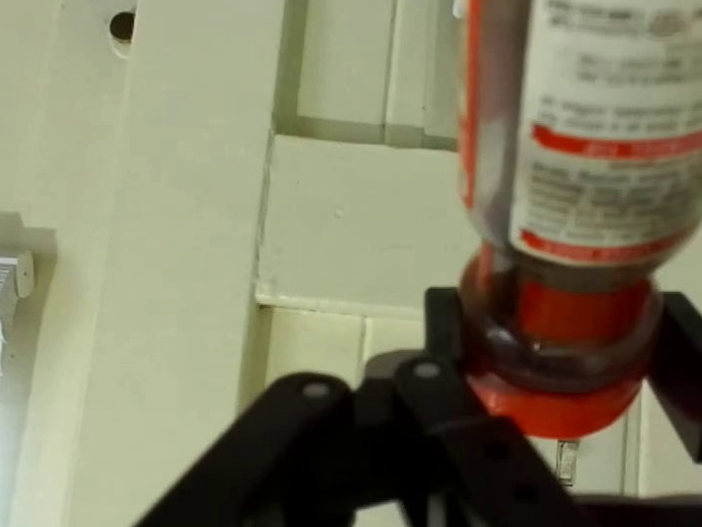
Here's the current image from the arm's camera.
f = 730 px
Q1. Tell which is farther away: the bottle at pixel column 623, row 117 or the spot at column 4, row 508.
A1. spot at column 4, row 508

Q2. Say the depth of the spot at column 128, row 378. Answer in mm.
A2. 404

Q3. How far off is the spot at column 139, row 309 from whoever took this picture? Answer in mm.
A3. 408

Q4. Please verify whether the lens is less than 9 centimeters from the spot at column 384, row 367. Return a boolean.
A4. false

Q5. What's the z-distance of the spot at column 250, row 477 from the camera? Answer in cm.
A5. 9.9

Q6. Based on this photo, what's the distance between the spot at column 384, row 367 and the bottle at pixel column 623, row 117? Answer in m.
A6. 0.066

